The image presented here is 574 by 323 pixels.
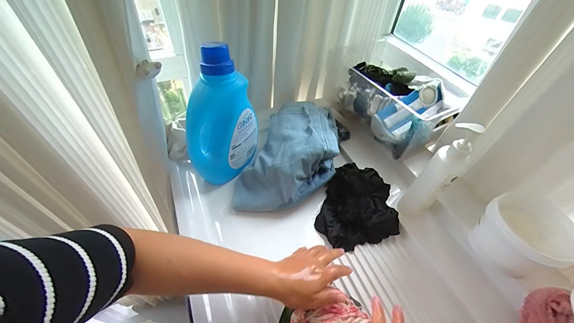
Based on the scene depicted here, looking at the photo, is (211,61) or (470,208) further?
(470,208)

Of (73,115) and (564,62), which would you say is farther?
(73,115)

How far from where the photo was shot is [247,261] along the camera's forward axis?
14.15 inches

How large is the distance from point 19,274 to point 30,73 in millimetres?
361

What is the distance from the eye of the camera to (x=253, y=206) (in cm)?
54.6

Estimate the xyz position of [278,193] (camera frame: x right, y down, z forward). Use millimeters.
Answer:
(-17, 68, 537)

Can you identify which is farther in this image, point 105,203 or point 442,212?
point 105,203

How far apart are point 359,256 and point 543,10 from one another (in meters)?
0.49

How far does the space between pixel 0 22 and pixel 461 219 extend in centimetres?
82.5

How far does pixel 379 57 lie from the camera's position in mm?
809

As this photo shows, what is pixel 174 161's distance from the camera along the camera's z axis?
2.156 feet

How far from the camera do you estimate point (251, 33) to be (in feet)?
1.92

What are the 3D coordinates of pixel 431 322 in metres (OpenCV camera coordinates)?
(0.255, 0.284, 0.449)

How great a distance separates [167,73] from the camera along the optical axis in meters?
0.83

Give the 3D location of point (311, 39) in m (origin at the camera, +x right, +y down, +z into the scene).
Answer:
(0.063, -0.318, 0.661)

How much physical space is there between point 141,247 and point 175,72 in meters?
0.69

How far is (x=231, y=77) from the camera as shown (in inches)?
18.12

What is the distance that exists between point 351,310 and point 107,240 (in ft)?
1.19

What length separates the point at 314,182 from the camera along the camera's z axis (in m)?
0.56

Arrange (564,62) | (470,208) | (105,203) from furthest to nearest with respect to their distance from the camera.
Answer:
(105,203)
(470,208)
(564,62)

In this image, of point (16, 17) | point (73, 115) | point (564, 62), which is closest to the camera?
point (16, 17)

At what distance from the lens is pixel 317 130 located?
0.60 metres

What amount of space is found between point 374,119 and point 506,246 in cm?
35.7
